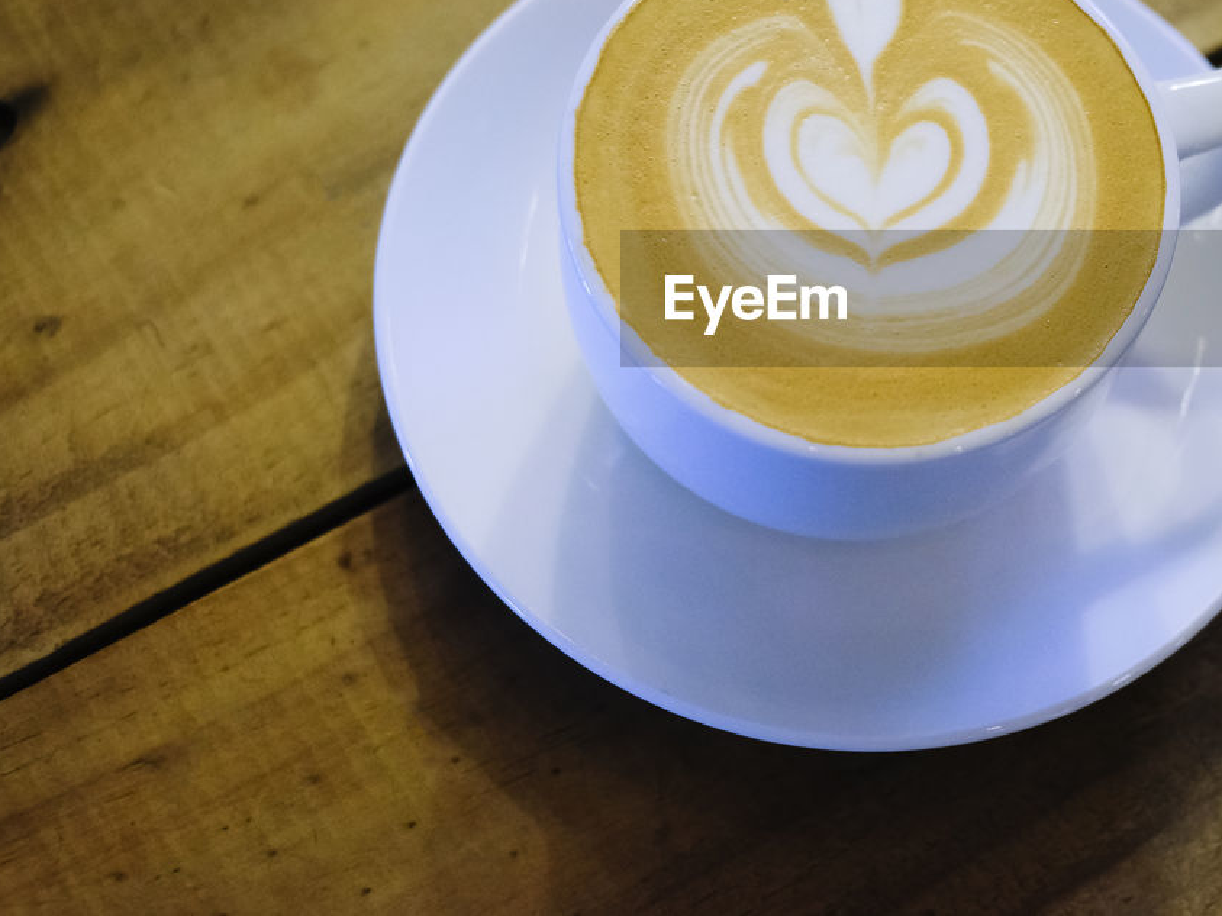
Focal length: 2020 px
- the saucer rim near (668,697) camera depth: 30.5 centimeters
